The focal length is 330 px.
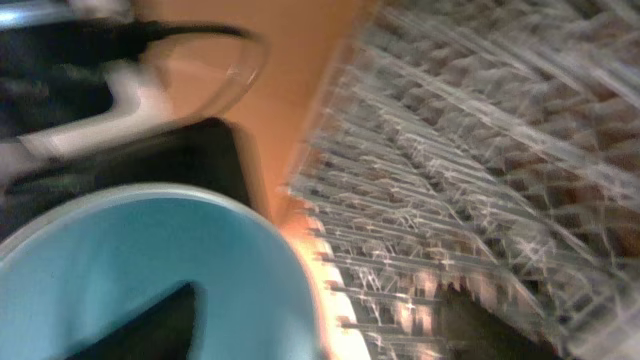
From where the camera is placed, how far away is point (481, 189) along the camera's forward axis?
32.9cm

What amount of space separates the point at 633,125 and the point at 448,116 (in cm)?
18.0

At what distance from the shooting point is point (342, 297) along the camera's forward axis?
489 mm

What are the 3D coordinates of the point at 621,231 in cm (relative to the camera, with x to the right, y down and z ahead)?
(20.9, 3.6, 22.1)

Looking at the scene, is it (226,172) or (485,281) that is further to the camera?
(485,281)

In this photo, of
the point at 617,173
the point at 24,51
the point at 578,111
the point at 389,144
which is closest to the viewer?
the point at 24,51

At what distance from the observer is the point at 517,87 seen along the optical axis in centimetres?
31.9

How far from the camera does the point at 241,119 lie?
794 millimetres

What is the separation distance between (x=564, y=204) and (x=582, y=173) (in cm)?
2.7

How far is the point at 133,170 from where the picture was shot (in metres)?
0.142

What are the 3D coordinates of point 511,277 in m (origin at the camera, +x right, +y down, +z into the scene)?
(0.169, 0.086, 0.280)

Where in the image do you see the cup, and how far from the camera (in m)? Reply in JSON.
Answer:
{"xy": [131, 270], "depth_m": 0.150}

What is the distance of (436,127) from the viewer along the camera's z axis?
0.408 m

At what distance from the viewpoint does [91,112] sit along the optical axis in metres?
0.134

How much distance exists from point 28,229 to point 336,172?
49.7 centimetres

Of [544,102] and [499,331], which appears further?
[544,102]

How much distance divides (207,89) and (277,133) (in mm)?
197

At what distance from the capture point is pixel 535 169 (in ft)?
0.933
